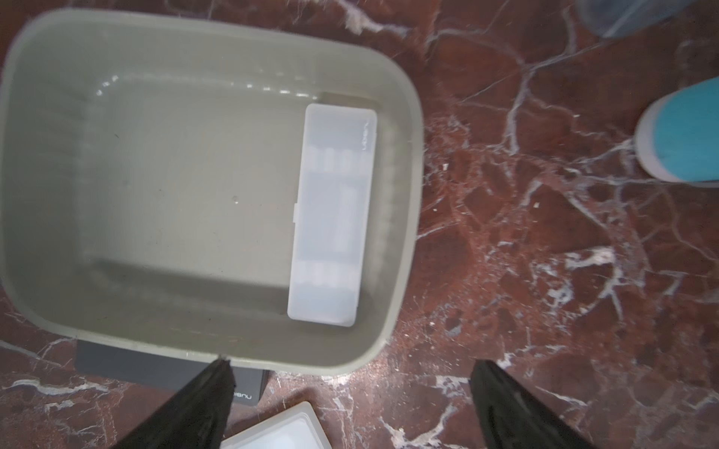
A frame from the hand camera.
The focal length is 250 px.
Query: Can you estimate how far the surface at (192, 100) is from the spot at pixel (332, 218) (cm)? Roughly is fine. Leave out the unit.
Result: 19
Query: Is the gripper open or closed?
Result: Open
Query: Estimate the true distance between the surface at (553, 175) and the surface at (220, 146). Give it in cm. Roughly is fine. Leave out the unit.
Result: 35
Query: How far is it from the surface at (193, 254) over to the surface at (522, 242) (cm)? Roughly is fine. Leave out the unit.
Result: 35
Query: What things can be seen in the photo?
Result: A large grey tub, a translucent white case, a dark grey box, a white object with a rounded corner, a blue and white object, a greyish object at the top edge, and two dark gripper fingers
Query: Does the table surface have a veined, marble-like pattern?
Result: Yes, it has pale veins running through it.
